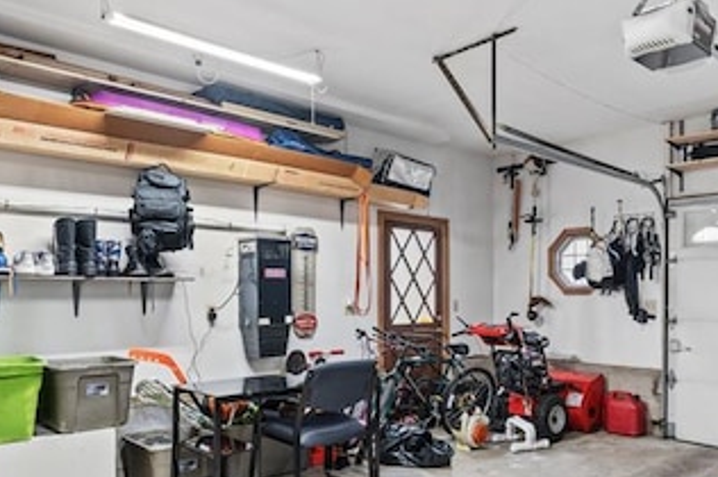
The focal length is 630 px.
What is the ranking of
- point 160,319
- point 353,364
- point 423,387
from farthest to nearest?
1. point 423,387
2. point 160,319
3. point 353,364

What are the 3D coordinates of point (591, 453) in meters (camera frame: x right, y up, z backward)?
(2.11, -1.94, -5.34)

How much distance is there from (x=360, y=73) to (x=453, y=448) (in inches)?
130

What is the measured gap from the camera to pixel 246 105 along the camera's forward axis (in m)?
5.70

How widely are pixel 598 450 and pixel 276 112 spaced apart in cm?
425

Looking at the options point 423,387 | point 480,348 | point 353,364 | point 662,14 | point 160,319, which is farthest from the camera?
point 480,348

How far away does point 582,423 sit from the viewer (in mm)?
6141

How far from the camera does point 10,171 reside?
4634mm

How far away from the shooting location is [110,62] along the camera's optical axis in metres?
5.17

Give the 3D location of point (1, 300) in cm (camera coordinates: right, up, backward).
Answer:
(-227, -43, -446)

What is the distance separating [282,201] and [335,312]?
1.20 metres

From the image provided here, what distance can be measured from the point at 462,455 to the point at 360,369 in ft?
5.57

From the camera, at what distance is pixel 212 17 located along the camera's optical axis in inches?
169

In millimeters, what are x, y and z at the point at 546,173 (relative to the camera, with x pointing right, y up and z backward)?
(2277, 767, -7381)

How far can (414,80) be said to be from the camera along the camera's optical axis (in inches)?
210

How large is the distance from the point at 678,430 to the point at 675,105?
3.18 m

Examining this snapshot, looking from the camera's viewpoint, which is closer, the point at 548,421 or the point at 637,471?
the point at 637,471

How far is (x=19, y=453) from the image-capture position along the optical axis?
150 inches

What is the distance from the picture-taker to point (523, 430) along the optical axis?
219 inches

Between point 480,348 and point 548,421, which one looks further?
point 480,348

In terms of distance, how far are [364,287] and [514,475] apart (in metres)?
2.54

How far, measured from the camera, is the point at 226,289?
18.1ft

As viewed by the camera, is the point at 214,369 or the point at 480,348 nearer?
the point at 214,369
